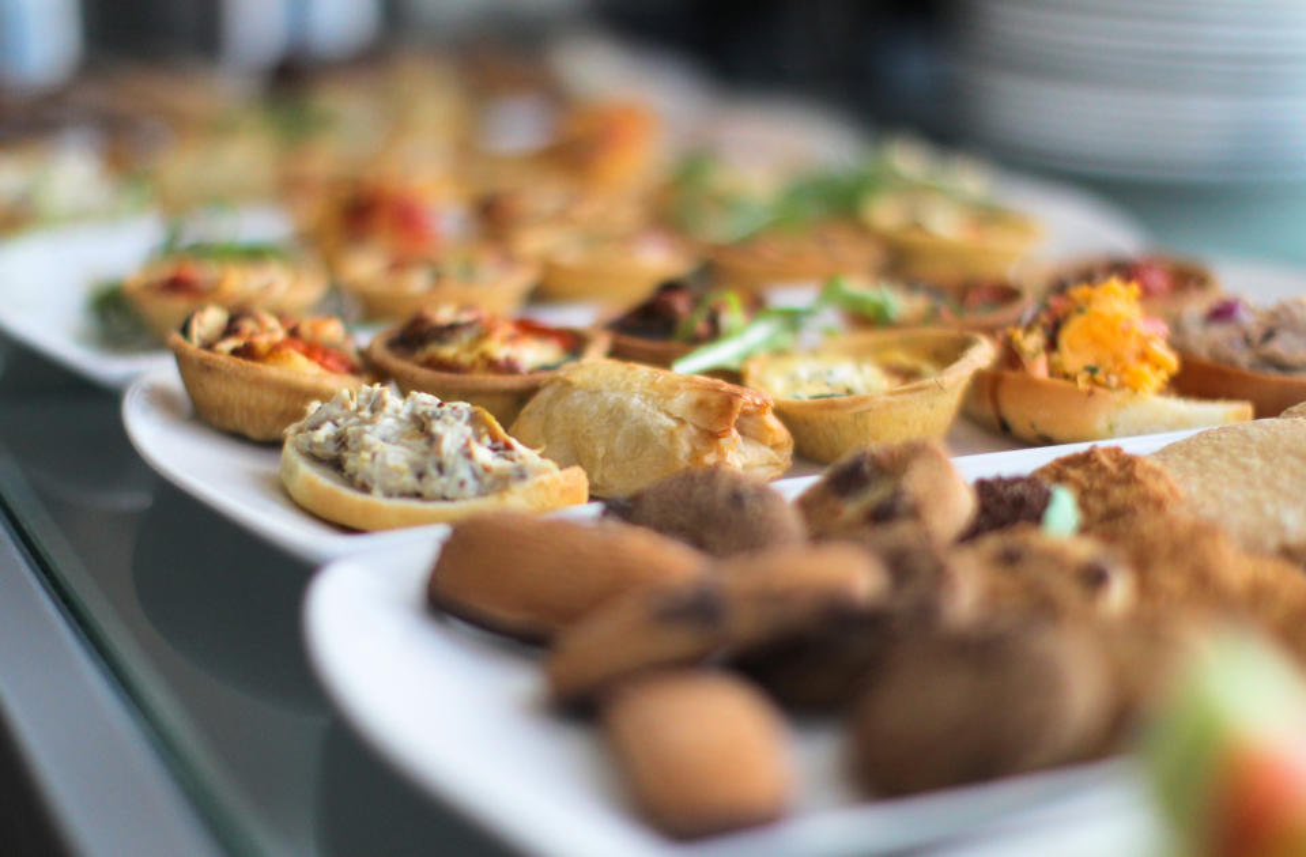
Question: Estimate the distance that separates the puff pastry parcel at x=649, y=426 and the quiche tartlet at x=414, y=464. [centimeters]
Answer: 5.4 cm

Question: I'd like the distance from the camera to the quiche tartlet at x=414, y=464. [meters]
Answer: 0.413 m

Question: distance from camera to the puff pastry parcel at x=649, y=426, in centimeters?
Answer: 43.5 cm

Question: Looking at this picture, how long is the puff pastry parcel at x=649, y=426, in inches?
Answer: 2.4 in

